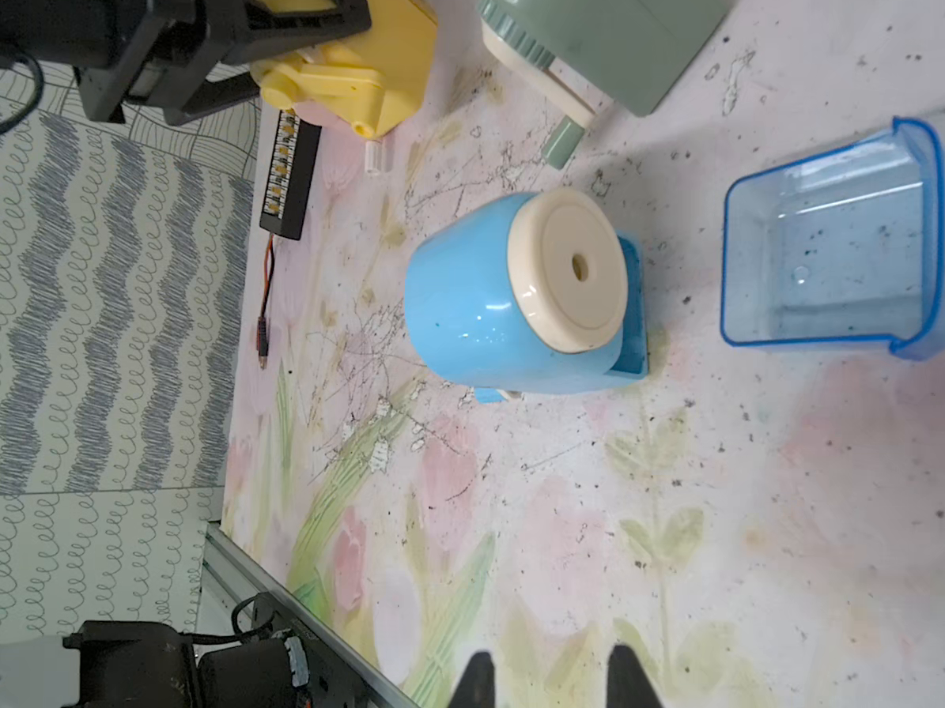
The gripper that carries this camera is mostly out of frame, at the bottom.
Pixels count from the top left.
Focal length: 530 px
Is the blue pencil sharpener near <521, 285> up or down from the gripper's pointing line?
Up

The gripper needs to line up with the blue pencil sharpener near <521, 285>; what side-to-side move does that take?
Left 0.8 cm

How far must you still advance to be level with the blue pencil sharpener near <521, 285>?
8.8 cm

